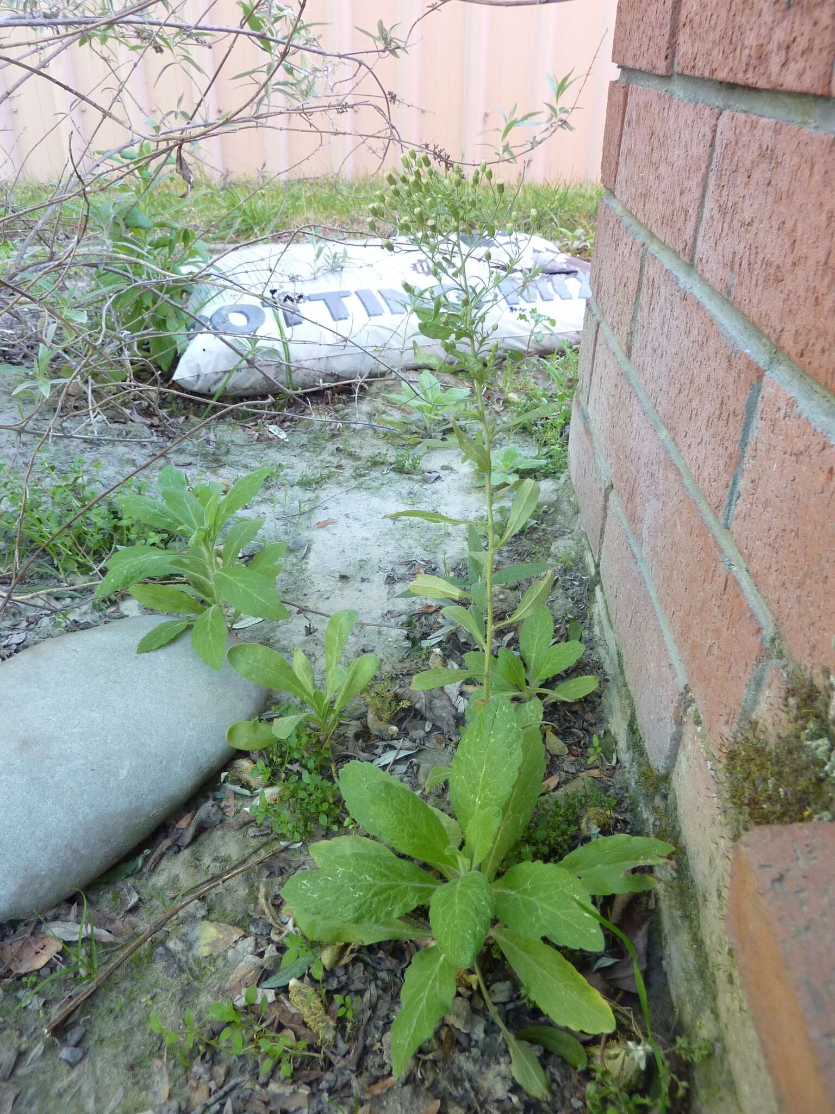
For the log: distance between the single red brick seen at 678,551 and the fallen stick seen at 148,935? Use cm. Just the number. 32.4
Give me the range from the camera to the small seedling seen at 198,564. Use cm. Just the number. 65.7
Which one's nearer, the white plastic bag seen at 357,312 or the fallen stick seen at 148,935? fallen stick
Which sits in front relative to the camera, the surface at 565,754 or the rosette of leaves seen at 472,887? rosette of leaves seen at 472,887
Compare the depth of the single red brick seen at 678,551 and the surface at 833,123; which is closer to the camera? surface at 833,123
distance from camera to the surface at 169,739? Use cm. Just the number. 58.9
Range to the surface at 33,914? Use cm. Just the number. 53.3
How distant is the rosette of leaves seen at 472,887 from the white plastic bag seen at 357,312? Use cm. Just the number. 78.9
